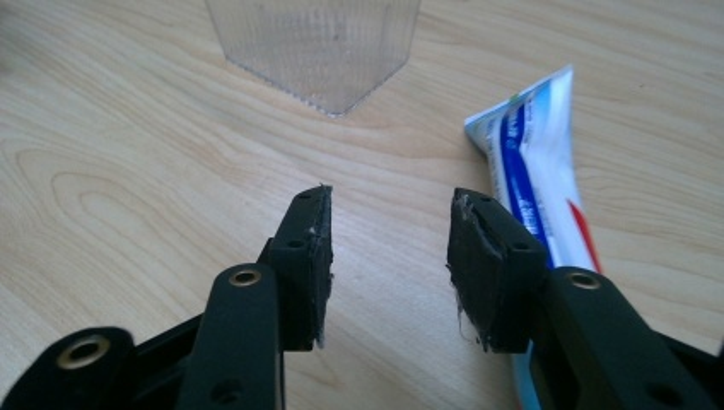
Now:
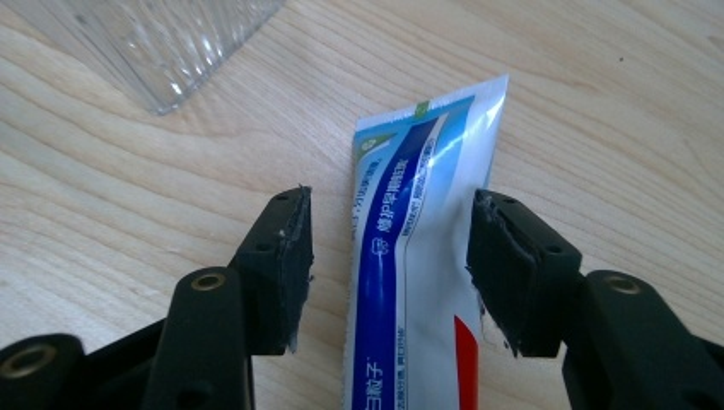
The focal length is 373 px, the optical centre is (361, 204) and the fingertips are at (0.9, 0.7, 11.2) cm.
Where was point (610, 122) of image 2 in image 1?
[645, 120]
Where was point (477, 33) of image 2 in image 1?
[535, 75]
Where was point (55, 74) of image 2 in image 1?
[272, 99]
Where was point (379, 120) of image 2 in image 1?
[483, 112]
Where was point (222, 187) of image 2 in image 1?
[381, 154]
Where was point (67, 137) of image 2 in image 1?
[281, 129]
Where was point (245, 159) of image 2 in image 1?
[393, 140]
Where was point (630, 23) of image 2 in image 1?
[642, 67]
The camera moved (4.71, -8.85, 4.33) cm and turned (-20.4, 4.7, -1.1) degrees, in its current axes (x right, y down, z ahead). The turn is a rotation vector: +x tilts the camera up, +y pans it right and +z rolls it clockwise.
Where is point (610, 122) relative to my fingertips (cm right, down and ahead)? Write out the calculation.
In image 1: (645, 120)
Lens distortion: small
Corrected for the turn = (645, 120) rotated by (20.4, -4.7, 1.1) degrees = (641, -22)
Disparity in y = -22 - 122 = -144 px
Pixels from centre = -22 - 204 = -226 px
Depth = (focal length * move down - pixels from centre * move ahead) / disparity = (373 * (-8.85) - (-226) * 4.33) / (-144) = (-3301.05 - (-978.58)) / (-144) = -2322.47 / (-144) = 16.1 cm
Right of the camera ~ 10.9 cm
Down from the camera ~ -3.6 cm
Offset = (right, down, depth) - fingertips = (10.9, -3.6, 16.1) - (0.9, 0.7, 11.2) = (10.0, -4.3, 4.9) cm
Between the fingers? no
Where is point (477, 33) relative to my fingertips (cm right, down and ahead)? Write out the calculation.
In image 1: (535, 75)
Lens distortion: small
Corrected for the turn = (535, 75) rotated by (20.4, -4.7, 1.1) degrees = (536, -89)
Disparity in y = -89 - 33 = -122 px
Pixels from centre = -89 - 204 = -293 px
Depth = (focal length * move down - pixels from centre * move ahead) / disparity = (373 * (-8.85) - (-293) * 4.33) / (-122) = (-3301.05 - (-1268.69)) / (-122) = -2032.36 / (-122) = 16.7 cm
Right of the camera = (x - centre x) * depth / focal length = (477 - 361) * 16.7 / 373 = 5.2 cm
Down from the camera = (y - centre y) * depth / focal length = (33 - 204) * 16.7 / 373 = -7.7 cm
Offset = (right, down, depth) - fingertips = (5.2, -7.7, 16.7) - (0.9, 0.7, 11.2) = (4.3, -8.4, 5.5) cm
Between the fingers? no
